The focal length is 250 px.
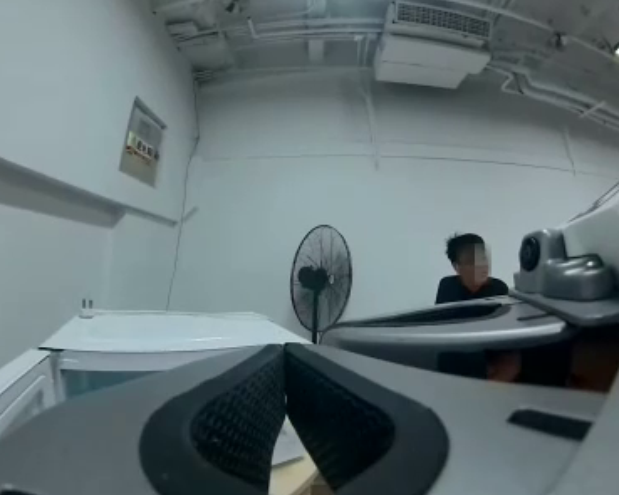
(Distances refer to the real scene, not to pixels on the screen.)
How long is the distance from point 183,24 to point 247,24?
1.771 feet

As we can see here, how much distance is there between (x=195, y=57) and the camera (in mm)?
1865

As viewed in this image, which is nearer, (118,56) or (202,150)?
(118,56)

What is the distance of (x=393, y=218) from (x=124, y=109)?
7.280 ft

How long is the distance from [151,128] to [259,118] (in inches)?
40.64

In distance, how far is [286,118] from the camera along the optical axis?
2.220 meters

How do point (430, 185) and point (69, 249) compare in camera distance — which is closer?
point (69, 249)

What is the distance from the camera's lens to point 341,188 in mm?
2183

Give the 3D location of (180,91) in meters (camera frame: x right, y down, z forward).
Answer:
(-1.153, -1.411, 1.845)

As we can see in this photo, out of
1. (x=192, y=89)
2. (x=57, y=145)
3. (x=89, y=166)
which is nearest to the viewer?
(x=57, y=145)

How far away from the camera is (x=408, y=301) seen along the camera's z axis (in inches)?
83.82

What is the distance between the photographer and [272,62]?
2.153 meters

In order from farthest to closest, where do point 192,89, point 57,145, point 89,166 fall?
point 192,89 > point 89,166 > point 57,145

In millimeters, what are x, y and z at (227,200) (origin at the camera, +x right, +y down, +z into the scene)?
(-728, -413, 2139)

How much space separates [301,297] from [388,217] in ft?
3.335

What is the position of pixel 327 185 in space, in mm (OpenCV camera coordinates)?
(168, -542, 2182)

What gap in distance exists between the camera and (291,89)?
2231 mm

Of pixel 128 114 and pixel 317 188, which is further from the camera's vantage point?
pixel 317 188

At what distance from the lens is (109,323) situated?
41.1cm

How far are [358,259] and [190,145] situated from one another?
1.902 meters

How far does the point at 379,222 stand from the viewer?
2.170 meters

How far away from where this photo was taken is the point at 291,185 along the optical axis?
217.3 cm

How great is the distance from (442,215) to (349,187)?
885 millimetres
